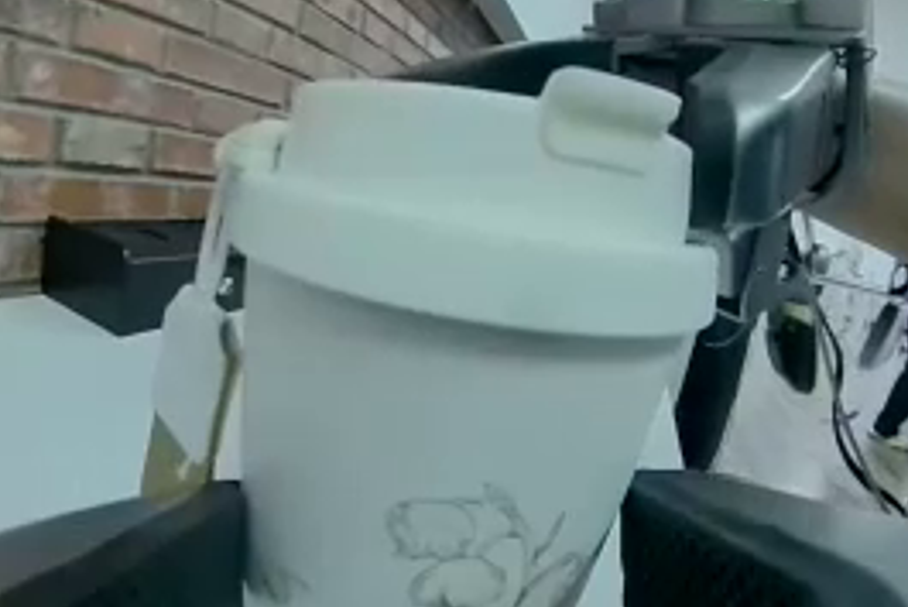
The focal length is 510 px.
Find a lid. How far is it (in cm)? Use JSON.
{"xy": [488, 210], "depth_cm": 5.4}
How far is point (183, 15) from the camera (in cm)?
54.2
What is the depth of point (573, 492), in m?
0.062
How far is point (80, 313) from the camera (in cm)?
42.6
